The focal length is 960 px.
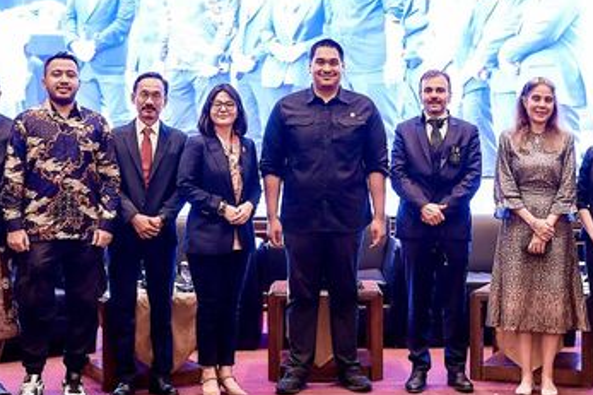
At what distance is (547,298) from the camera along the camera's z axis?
4031 millimetres

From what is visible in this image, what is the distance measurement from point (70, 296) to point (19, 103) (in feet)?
9.18

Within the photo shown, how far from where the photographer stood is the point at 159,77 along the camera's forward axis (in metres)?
4.13

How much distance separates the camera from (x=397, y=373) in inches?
184

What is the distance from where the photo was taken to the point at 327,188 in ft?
13.5

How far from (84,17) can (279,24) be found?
128 centimetres

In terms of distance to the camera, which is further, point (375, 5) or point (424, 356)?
point (375, 5)

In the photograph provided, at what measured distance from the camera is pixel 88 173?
12.8ft

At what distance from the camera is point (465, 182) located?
4.13 m

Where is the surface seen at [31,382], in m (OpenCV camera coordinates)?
(-1.07, 0.75, 3.95)

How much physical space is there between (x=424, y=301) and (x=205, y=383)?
1.00 m

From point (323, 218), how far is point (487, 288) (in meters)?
0.93

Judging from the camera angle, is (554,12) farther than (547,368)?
Yes

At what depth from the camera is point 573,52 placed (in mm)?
6338

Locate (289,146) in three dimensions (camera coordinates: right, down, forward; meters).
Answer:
(-0.03, -0.22, 4.19)

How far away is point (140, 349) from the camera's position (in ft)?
14.2

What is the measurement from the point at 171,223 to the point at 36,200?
0.55m

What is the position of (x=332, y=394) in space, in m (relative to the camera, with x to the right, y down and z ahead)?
(0.16, 0.85, 4.17)

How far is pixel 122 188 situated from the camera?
4050 mm

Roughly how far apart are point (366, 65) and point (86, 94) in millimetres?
1864
